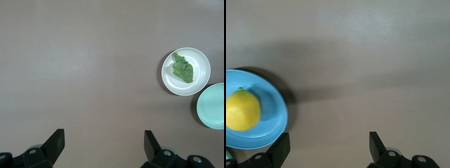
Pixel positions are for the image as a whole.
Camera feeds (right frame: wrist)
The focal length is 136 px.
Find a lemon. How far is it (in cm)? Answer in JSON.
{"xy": [241, 110], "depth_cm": 25.8}
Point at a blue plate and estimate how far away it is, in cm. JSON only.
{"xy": [271, 115], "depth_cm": 32.1}
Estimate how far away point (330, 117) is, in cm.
34.3
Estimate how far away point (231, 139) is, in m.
0.327
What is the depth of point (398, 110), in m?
0.347
